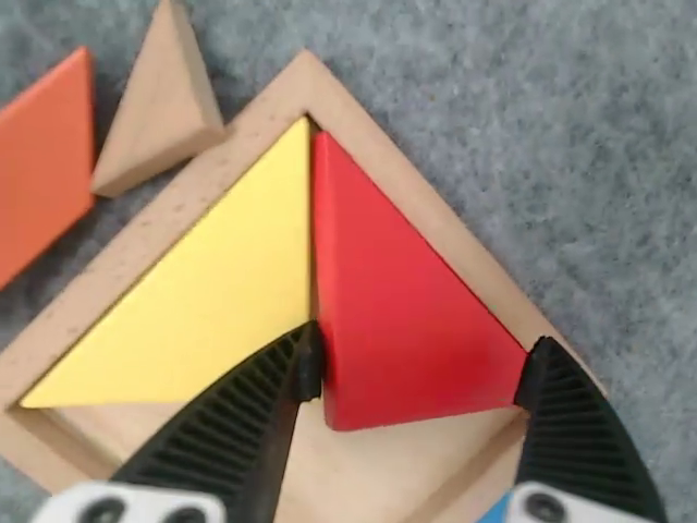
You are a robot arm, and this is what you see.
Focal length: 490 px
What depth does the camera see the surface at (121, 455) at? (in inches)

5.4 inches

Please compare the surface at (647, 264) and the surface at (141, 272) and say which is nearer to the camera.

The surface at (141, 272)

Range to the surface at (503, 325)? (in inches)

5.4 inches

Less than 10 inches between the lens and the surface at (455, 453)?

Yep

How far is it from the surface at (237, 302) over to the surface at (121, 455)? (in inches)

2.2 inches

Now find how far the surface at (235, 347) is from the surface at (503, 325). (in inches)

2.9 inches

How far off is the surface at (141, 272) from the surface at (455, 453)? (in inches)

4.1 inches

Give me the depth of the surface at (235, 347). (in inches)

5.2 inches

